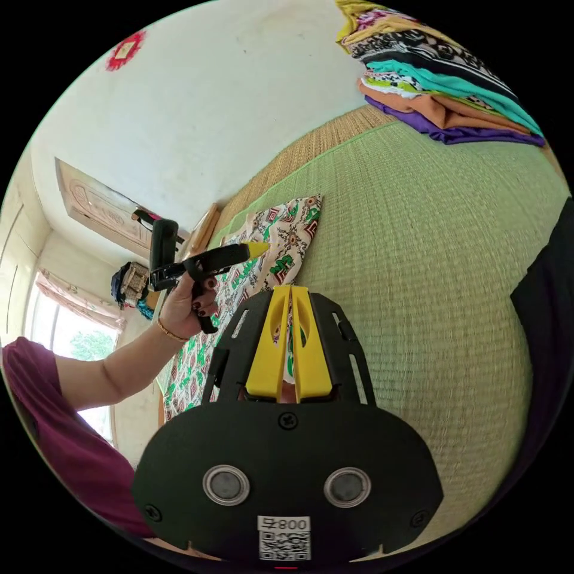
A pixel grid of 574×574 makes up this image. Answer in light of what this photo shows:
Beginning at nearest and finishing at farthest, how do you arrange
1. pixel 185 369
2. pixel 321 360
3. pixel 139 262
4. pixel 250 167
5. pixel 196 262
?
pixel 321 360
pixel 196 262
pixel 185 369
pixel 250 167
pixel 139 262

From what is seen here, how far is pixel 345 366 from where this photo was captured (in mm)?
66

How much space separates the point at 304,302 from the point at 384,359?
0.094 metres

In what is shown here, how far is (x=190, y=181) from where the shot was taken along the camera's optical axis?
68.7 centimetres

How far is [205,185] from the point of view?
716 millimetres

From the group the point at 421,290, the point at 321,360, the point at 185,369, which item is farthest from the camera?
the point at 185,369

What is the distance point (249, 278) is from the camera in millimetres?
340

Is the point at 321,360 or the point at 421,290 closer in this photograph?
the point at 321,360

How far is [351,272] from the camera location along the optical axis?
0.183m

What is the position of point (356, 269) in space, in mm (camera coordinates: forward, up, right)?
(180, 25, 77)

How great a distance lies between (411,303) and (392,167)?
0.207m

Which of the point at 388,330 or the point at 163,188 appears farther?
the point at 163,188

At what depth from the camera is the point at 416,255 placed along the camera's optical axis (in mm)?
133

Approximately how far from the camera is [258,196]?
1.624ft

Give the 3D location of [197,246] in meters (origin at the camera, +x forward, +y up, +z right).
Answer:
(0.755, 0.224, -0.460)

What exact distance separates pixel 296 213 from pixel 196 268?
0.206 m

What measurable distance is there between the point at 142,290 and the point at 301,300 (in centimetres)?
265.0

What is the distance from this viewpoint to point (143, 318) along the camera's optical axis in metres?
2.351

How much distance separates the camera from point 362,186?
0.695ft

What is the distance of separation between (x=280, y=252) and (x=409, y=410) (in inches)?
10.57

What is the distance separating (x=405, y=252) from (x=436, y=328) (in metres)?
0.080

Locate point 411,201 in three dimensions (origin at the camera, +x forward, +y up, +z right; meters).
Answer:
(0.150, 0.105, 0.144)

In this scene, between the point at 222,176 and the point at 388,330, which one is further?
the point at 222,176
